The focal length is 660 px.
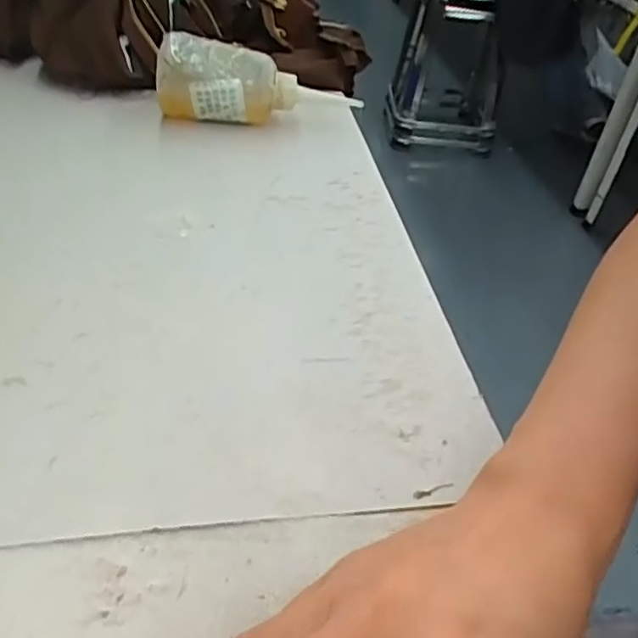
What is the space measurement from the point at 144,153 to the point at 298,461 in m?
0.31

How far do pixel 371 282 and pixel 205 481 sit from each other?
0.17 meters

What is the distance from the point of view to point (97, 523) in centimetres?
27.2

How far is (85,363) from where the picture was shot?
1.133 feet

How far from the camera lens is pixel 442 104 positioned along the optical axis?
2315 millimetres

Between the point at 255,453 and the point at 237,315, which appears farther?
the point at 237,315

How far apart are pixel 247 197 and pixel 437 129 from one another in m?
1.67

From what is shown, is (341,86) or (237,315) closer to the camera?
(237,315)

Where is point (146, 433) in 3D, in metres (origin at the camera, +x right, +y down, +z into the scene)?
(-0.081, 0.054, 0.312)

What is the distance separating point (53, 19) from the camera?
56.7 cm

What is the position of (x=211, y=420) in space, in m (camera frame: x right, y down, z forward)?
(-0.052, 0.049, 0.323)

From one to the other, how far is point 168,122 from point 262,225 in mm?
162

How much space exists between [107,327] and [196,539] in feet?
0.48

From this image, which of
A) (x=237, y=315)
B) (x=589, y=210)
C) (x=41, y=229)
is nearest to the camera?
(x=237, y=315)

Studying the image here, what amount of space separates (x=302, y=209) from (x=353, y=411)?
0.634 feet

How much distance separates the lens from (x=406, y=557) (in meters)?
0.21

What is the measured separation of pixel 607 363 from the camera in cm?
27.7

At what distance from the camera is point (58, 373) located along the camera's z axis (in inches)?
13.26

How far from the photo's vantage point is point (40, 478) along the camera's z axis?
0.29 m

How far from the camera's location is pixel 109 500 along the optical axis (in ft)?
0.92

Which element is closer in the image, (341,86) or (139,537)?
(139,537)

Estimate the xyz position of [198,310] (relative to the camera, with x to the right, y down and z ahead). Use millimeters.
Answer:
(-71, -5, 387)

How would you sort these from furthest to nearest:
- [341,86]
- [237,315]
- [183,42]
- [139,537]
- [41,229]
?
[341,86] → [183,42] → [41,229] → [237,315] → [139,537]
